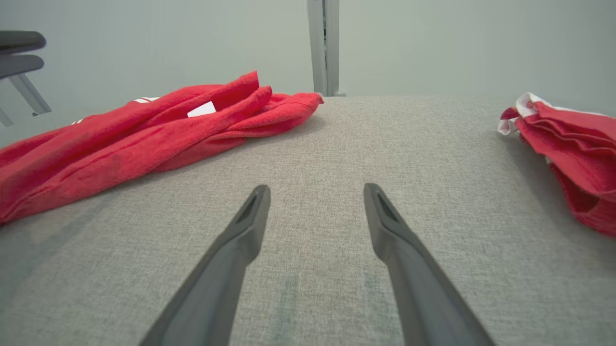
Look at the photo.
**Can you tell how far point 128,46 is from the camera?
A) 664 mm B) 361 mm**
A

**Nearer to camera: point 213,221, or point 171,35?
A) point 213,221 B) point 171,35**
A

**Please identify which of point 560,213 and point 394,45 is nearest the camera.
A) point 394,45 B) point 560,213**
B

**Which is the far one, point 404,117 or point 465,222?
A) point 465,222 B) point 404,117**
B

